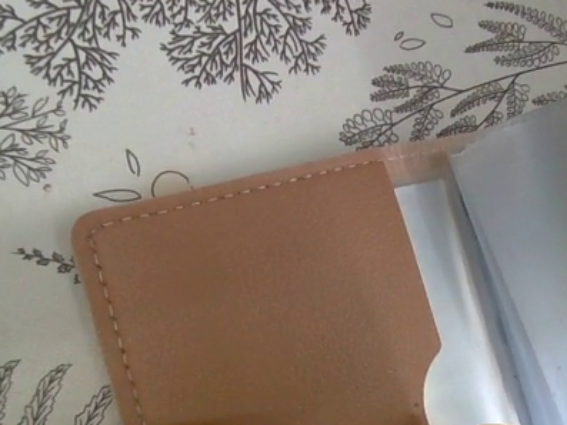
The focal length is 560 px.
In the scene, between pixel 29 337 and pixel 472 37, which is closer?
pixel 29 337

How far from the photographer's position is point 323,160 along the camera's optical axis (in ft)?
0.38

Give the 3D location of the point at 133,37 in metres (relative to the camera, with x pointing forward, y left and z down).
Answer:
(0.113, 0.028, -0.033)

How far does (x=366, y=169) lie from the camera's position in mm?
117

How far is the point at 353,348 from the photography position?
11.0 centimetres

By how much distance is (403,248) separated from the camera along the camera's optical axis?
0.12m

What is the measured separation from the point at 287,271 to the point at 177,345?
0.03 meters

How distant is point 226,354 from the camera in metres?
0.10

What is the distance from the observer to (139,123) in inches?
4.35

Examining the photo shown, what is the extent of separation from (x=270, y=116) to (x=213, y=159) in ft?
0.05

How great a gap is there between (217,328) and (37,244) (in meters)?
0.04

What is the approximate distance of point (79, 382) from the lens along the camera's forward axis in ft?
0.33

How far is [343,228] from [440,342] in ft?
0.10

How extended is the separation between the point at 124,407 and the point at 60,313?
2.0 cm

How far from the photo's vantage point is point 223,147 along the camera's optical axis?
11.3 centimetres

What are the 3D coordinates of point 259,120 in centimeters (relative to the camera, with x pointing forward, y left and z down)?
(11.5, 0.5, -1.8)

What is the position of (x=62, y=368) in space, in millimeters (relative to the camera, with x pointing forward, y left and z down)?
(100, 38, 27)

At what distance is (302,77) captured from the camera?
118 millimetres
